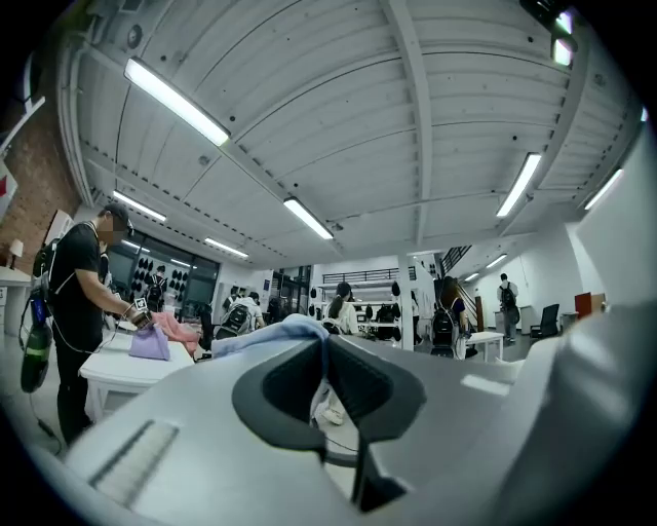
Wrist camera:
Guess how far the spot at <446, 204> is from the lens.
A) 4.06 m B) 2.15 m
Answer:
B
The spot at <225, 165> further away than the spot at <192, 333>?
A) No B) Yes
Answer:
A
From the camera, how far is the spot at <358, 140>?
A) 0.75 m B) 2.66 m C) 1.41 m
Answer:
C
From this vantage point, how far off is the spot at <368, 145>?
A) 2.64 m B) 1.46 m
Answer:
B
